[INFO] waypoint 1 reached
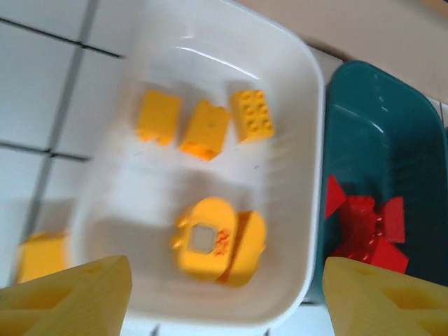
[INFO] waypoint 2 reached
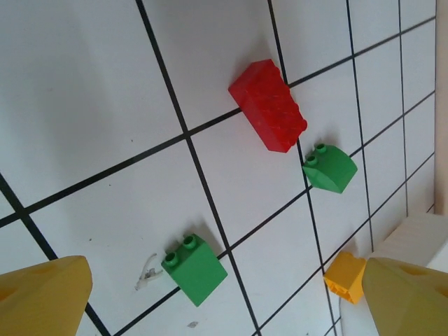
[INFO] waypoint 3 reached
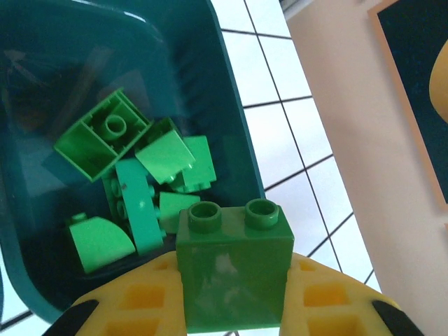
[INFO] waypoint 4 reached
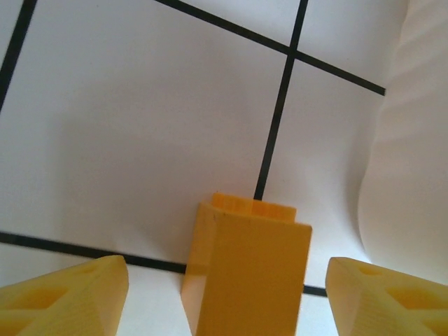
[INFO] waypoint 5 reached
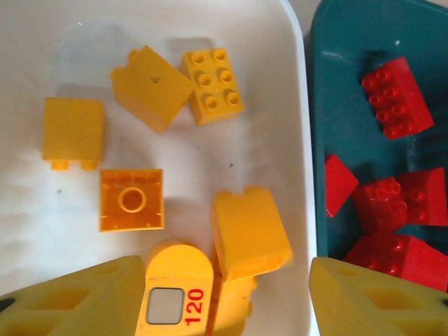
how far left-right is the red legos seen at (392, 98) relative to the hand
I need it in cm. 14.3 cm right
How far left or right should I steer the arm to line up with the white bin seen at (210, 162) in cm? 1.1 cm left
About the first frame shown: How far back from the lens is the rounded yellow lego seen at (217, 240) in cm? 21.1 cm
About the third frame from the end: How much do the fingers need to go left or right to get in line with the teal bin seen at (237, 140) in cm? 1.0 cm right
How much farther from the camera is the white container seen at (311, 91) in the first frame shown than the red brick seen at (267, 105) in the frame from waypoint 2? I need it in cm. 5.9 cm
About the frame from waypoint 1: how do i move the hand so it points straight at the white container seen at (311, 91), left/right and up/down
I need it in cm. 7.8 cm right / 2.5 cm up
